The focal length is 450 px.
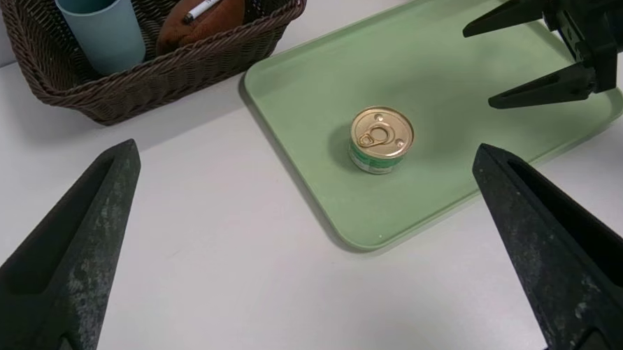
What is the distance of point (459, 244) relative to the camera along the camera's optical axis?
45.4cm

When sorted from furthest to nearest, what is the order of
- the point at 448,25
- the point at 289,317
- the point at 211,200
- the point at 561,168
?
the point at 448,25 > the point at 561,168 > the point at 211,200 > the point at 289,317

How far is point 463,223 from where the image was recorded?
1.530 ft

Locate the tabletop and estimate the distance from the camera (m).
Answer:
(246, 334), 0.402 m

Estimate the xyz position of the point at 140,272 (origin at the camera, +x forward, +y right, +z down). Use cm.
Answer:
(42.5, -16.6, 9.4)

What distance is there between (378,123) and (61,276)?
0.426 metres

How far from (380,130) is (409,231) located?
4.21 inches

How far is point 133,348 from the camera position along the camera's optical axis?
15.39 inches

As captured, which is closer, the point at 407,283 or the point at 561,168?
the point at 407,283

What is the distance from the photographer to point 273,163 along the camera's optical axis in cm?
49.1

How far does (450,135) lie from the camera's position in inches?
20.29

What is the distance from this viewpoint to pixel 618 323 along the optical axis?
0.251ft

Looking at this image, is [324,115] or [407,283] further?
[324,115]

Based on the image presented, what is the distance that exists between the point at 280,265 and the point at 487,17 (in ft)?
1.024

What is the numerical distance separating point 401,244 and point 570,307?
36.7 centimetres

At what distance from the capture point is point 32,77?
0.407 meters

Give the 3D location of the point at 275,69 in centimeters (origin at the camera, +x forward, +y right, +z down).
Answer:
(55.3, -4.6, -13.0)

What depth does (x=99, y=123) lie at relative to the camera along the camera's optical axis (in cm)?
49.3
